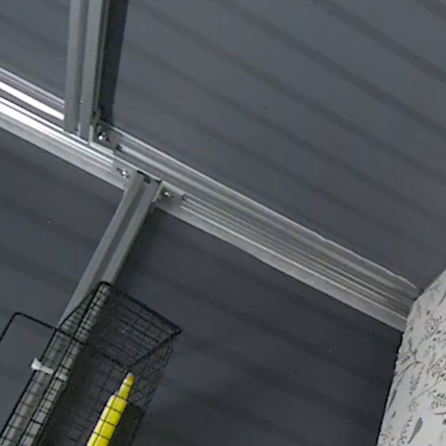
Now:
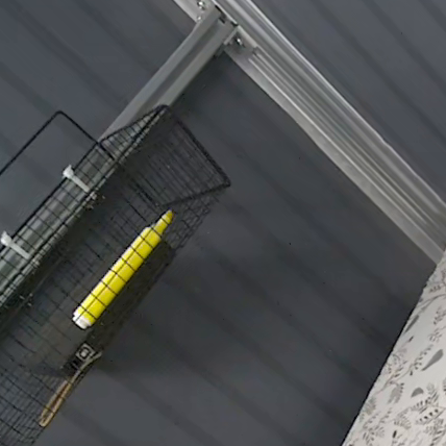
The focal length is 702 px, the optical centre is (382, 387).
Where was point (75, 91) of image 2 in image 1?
[28, 287]
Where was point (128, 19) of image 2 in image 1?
[62, 208]
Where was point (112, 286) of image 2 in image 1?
out of view
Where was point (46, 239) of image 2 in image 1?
[29, 432]
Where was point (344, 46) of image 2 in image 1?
[261, 168]
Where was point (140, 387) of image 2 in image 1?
out of view
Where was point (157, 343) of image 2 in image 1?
out of view
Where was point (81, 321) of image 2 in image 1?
out of view
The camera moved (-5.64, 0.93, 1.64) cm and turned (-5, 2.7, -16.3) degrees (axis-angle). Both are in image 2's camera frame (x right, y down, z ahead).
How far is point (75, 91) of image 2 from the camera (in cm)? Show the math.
Same point in image 1: (28, 287)
Lens distortion: small, but non-square pixels can throw off triangulation
Estimated depth ~ 73.6 cm
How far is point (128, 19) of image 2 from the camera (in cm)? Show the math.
Same point in image 1: (62, 208)
Lens distortion: small, but non-square pixels can throw off triangulation
Estimated depth ~ 77.6 cm
